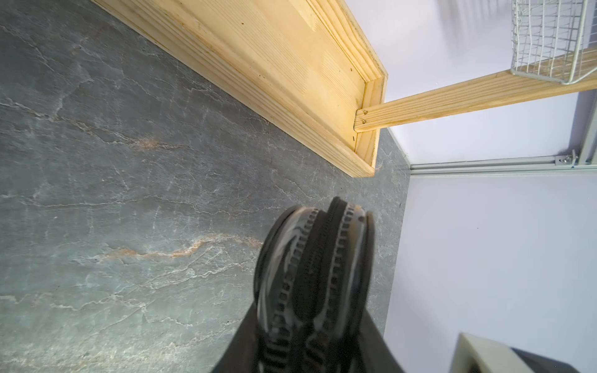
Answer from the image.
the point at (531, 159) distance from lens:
58.1 cm
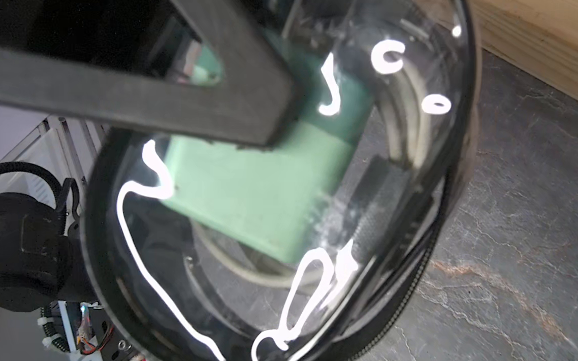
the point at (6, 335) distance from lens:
51.0 cm
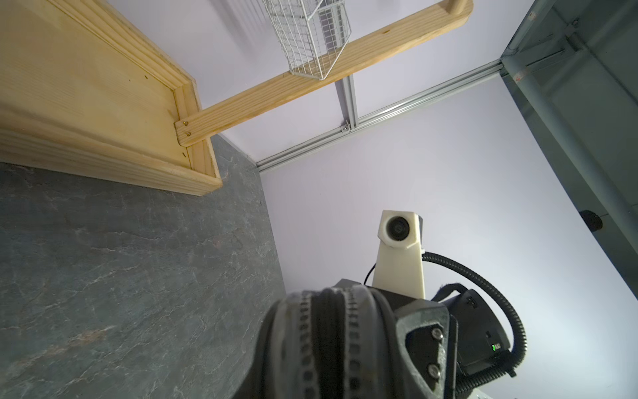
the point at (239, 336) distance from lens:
42.8 cm
